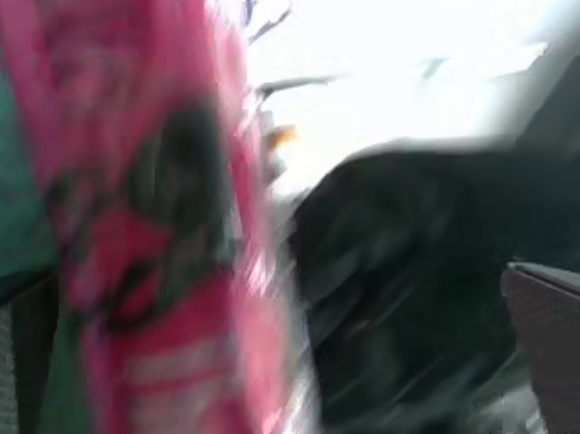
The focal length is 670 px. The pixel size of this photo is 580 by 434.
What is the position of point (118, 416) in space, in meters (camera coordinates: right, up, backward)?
(-0.021, -0.025, -0.080)

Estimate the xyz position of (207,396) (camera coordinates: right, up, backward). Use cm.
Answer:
(-1.0, -2.2, -7.9)

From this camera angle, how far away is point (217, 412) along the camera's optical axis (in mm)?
80

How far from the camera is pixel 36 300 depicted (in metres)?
0.08

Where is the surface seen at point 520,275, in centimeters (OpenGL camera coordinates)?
(3.6, -0.9, -10.8)

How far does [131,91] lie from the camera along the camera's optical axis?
0.241ft

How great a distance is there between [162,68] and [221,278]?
24 millimetres

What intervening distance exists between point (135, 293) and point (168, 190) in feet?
0.04

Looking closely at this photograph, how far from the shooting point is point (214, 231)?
76 millimetres

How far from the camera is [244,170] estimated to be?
7.6 centimetres

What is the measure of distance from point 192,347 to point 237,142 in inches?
0.97

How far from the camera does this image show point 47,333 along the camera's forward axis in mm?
86

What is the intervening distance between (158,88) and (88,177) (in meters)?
0.01

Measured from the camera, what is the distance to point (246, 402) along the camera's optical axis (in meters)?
0.08

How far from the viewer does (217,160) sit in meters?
0.07

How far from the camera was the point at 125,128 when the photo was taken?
7.4 cm
